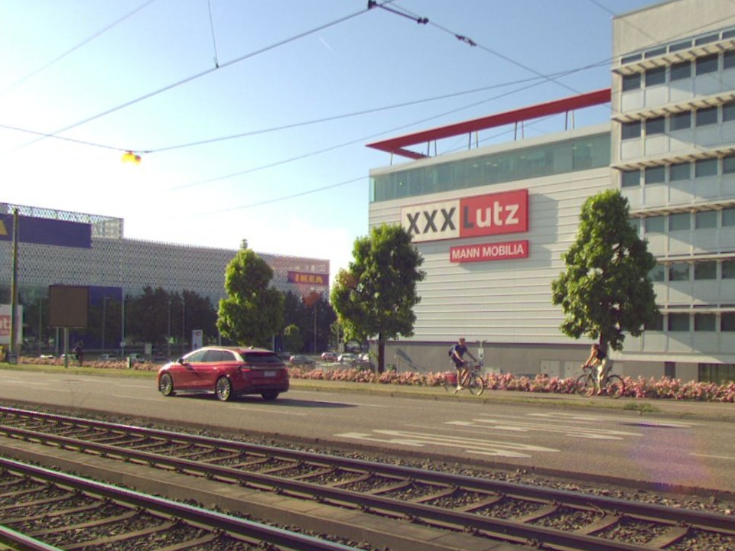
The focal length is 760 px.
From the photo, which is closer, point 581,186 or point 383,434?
point 383,434

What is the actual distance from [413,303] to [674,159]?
26350 mm

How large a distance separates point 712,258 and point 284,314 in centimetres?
2785

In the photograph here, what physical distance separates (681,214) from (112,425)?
4583 centimetres

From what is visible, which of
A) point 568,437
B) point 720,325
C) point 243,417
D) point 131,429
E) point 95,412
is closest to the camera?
point 568,437

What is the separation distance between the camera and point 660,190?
175ft

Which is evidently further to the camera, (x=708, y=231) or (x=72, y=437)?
(x=708, y=231)

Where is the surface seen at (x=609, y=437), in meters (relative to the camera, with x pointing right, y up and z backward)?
(4.49, -2.94, -13.90)

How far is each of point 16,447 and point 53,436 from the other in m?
2.86

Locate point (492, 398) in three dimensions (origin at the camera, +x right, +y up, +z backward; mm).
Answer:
(4010, -3808, -23966)

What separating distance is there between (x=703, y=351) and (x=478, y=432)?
135 feet

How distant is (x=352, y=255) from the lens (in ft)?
114

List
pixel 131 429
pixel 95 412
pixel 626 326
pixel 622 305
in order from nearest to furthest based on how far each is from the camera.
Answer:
pixel 131 429, pixel 95 412, pixel 626 326, pixel 622 305

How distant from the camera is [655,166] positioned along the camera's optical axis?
2106 inches

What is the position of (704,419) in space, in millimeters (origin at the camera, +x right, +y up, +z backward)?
(7819, -3266, -17332)

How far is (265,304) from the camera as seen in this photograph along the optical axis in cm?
4366

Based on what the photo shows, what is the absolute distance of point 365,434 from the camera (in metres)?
14.3

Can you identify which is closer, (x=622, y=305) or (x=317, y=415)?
(x=317, y=415)

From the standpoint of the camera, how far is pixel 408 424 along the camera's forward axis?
16166 millimetres

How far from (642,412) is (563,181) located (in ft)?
204

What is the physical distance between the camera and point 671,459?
1100cm

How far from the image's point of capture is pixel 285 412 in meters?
19.5

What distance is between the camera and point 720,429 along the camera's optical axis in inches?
607
